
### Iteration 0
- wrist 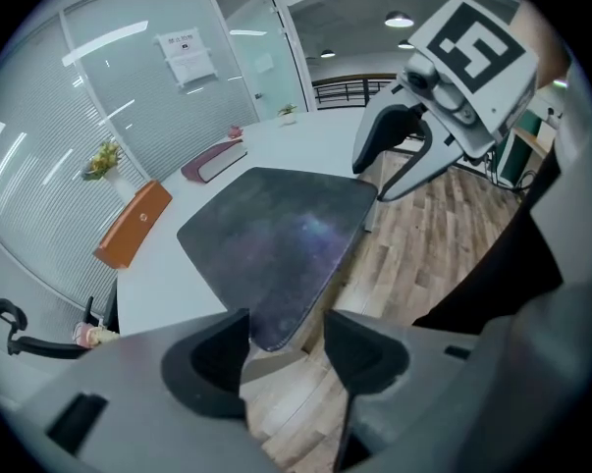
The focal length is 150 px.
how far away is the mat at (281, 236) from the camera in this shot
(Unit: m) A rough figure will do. 0.15
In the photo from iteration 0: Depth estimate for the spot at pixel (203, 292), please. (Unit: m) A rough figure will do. 0.13
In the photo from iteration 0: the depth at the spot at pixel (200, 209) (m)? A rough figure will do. 0.24

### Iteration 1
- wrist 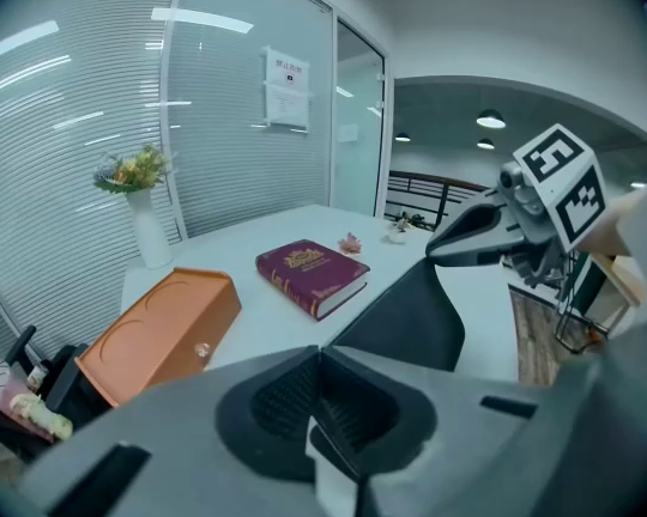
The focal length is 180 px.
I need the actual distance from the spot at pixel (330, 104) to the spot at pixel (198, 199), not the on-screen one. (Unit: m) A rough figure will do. 1.15
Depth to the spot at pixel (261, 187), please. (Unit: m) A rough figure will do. 1.00
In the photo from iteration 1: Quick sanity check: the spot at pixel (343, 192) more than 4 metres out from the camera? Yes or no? no
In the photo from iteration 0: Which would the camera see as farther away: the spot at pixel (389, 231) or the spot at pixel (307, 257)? spot at pixel (389, 231)
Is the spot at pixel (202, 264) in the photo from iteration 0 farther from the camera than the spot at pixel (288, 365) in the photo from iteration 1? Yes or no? yes
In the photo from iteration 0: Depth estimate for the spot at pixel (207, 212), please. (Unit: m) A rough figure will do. 0.23
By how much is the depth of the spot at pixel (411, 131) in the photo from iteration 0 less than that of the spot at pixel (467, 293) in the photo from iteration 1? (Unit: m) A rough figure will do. 0.24
